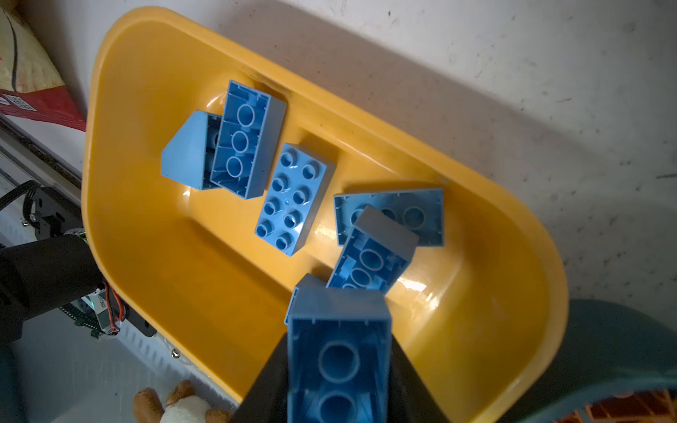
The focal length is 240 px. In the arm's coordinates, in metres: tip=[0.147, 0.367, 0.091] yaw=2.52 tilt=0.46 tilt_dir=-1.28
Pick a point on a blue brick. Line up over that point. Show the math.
Blue brick: pixel (337, 351)
Spot straight below the gripper: (334, 342)
Offset right in the image: about 0.008 m
Offset up in the image: about 0.013 m, ignoring height (the point only appears below the landing spot because of the viewpoint)
Image right, in the arm's axes = (cos(yaw), sin(yaw)) = (cos(2.52), sin(2.52)) = (-0.813, 0.582)
Image up, in the arm's axes = (-sin(yaw), cos(yaw)) = (-0.582, -0.813)
Move = offset right * image right + offset up * image up = 0.008 * (-0.813, 0.582) + 0.013 * (-0.582, -0.813) = (-0.014, -0.006) m
Goal = tip + move = (0.147, 0.367) + (-0.014, -0.006) = (0.133, 0.361) m
Length of the move = sqrt((-0.014)^2 + (-0.006)^2) = 0.015 m
Lined up already (within 0.02 m)? 0.015 < 0.02, so yes
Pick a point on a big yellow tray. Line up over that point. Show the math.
Big yellow tray: pixel (139, 109)
Spot straight below the gripper: (334, 342)
Offset right in the image: about -0.143 m
Offset up in the image: about 0.096 m
Image right, in the arm's axes = (cos(yaw), sin(yaw)) = (cos(2.52), sin(2.52)) = (-0.813, 0.582)
Image up, in the arm's axes = (-sin(yaw), cos(yaw)) = (-0.582, -0.813)
Move = offset right * image right + offset up * image up = -0.143 * (-0.813, 0.582) + 0.096 * (-0.582, -0.813) = (0.060, -0.161) m
Goal = tip + move = (0.147, 0.367) + (0.060, -0.161) = (0.207, 0.206) m
Length of the move = sqrt(0.060^2 + (-0.161)^2) = 0.172 m
Lined up already (within 0.02 m)? 0.172 >= 0.02, so no
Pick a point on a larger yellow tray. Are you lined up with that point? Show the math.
Larger yellow tray: pixel (412, 287)
Spot straight below the gripper: (334, 342)
Offset right in the image: about 0.025 m
Offset up in the image: about -0.011 m, ignoring height (the point only appears above the landing spot because of the viewpoint)
Image right, in the arm's axes = (cos(yaw), sin(yaw)) = (cos(2.52), sin(2.52)) = (-0.813, 0.582)
Image up, in the arm's axes = (-sin(yaw), cos(yaw)) = (-0.582, -0.813)
Move = offset right * image right + offset up * image up = 0.025 * (-0.813, 0.582) + (-0.011) * (-0.582, -0.813) = (-0.014, 0.023) m
Goal = tip + move = (0.147, 0.367) + (-0.014, 0.023) = (0.133, 0.390) m
Length of the move = sqrt((-0.014)^2 + 0.023^2) = 0.027 m
Lined up (within 0.02 m)? 0.027 >= 0.02, so no
